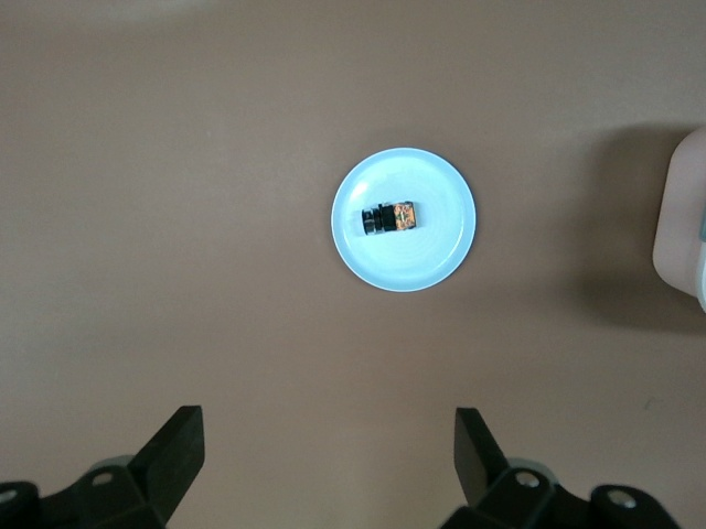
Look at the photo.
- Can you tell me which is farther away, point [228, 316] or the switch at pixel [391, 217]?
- point [228, 316]
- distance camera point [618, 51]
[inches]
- roughly 19.9 inches
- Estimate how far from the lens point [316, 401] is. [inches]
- roughly 24.9 inches
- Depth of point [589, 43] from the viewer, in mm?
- roughly 508 millimeters
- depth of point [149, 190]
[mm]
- roughly 610 millimeters
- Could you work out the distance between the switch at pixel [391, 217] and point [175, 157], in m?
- roughly 0.315 meters
